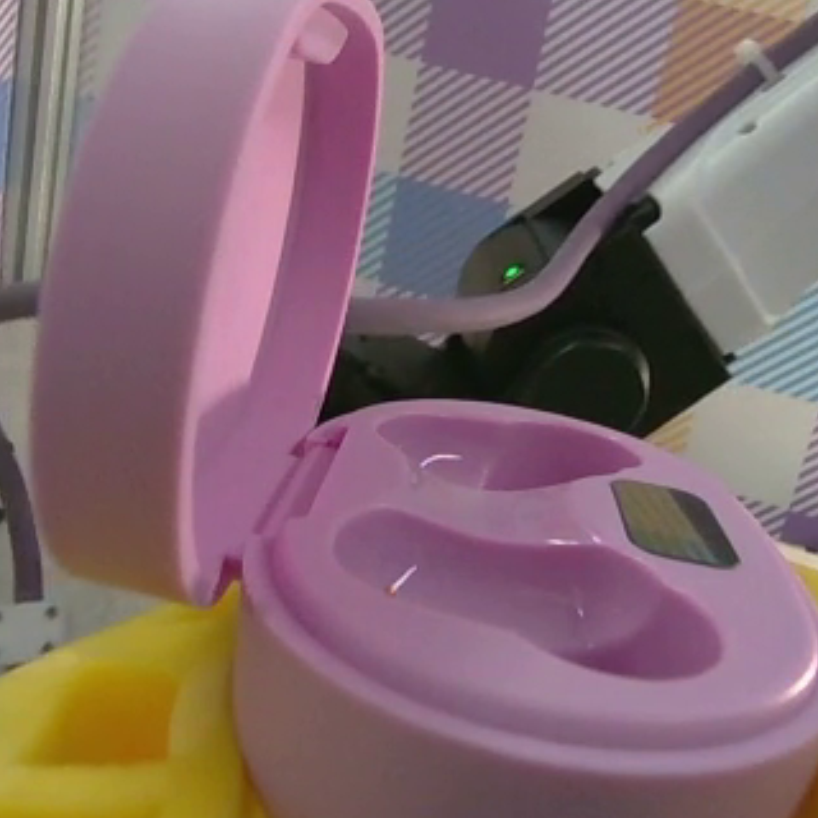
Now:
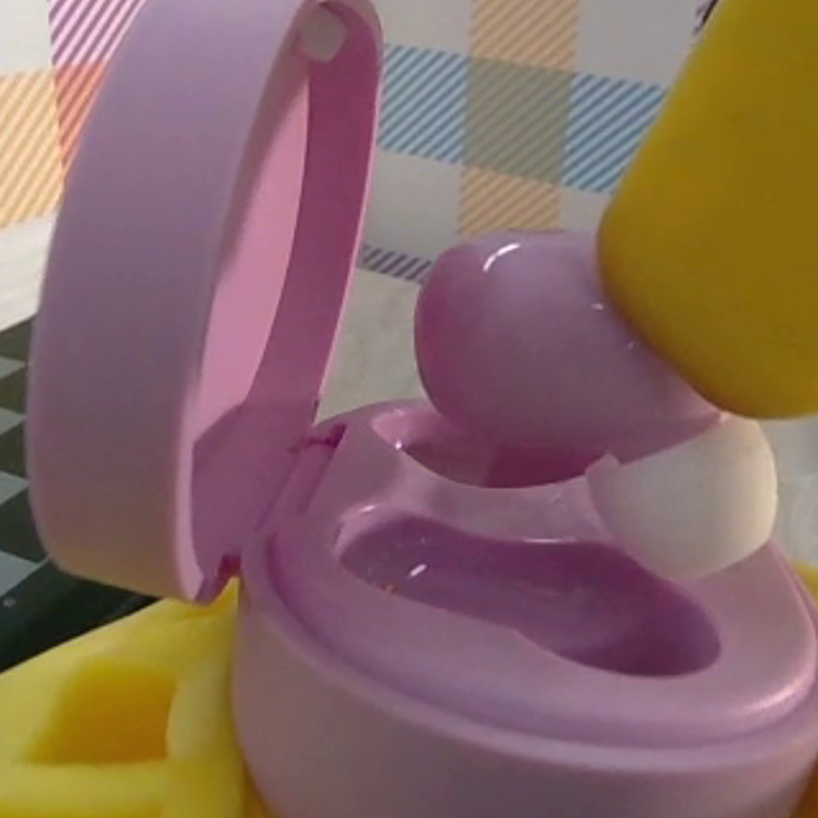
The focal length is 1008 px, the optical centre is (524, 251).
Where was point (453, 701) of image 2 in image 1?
moved
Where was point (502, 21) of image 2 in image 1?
hidden
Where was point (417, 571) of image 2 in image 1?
moved
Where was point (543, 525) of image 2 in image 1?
moved
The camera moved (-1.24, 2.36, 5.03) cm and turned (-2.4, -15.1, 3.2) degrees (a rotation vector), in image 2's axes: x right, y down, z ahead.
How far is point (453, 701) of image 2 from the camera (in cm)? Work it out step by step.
Same point in image 1: it moved, so can't triangulate
Depth by eye ≈ 5.0 cm
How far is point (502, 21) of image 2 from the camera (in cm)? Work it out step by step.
Same point in image 1: hidden, so can't triangulate
Depth by eye ≈ 76.1 cm
